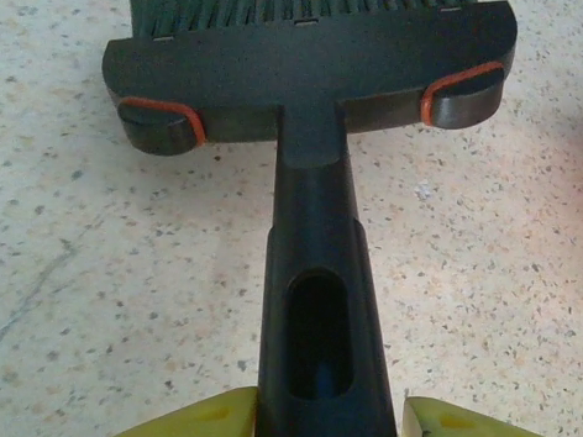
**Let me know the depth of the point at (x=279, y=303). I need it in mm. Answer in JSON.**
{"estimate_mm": 97}

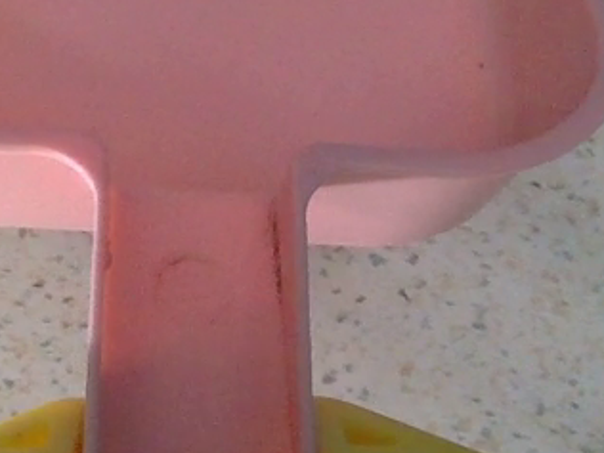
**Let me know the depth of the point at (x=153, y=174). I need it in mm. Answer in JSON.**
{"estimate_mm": 133}

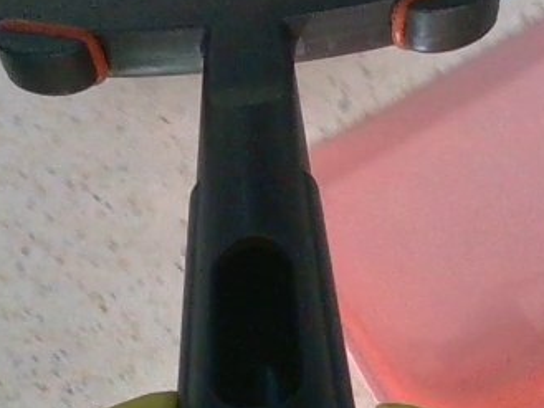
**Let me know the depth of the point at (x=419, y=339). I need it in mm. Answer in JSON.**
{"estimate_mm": 267}

